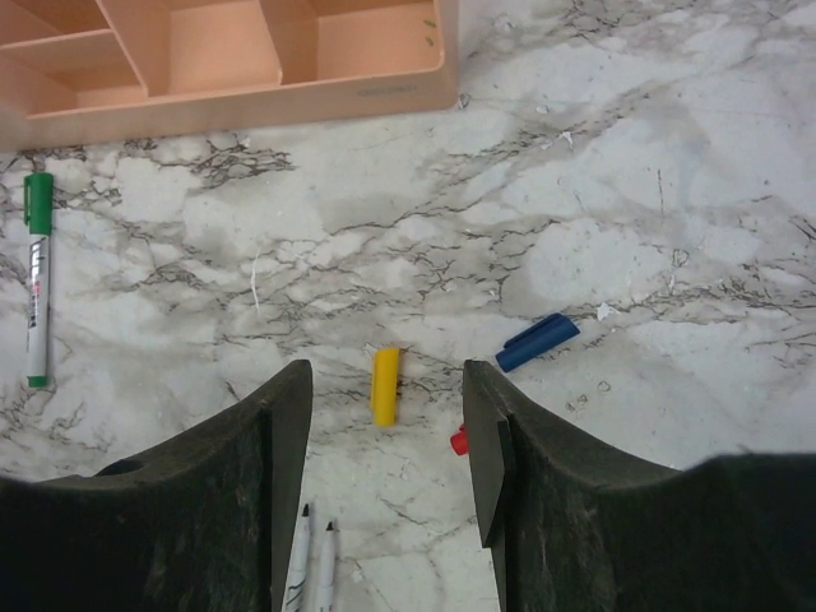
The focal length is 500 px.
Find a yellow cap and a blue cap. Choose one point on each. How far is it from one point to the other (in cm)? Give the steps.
Yellow cap: pixel (386, 360), depth ≈ 26.3 cm
Blue cap: pixel (551, 332), depth ≈ 24.3 cm
Gap across the image ≈ 8.2 cm
Depth gap = 26.3 − 24.3 = 2.0 cm
Straight-line distance = √(gap across the image² + depth gap²) = √(8.2² + 2.0²) = 8.4 cm
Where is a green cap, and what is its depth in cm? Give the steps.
Pixel: (41, 181)
Edge pixels: (38, 172), (38, 233)
Size in the image = 233 − 172 = 61 px
Real size ≈ 4.0 cm
Depth = focal length × real size / size in the image = 500 × 4.0 / 61 = 32.8 cm
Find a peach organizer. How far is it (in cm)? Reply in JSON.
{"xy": [94, 70], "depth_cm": 28.6}
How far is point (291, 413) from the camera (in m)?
0.119
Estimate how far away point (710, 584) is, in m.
0.037
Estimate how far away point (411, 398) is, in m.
0.269
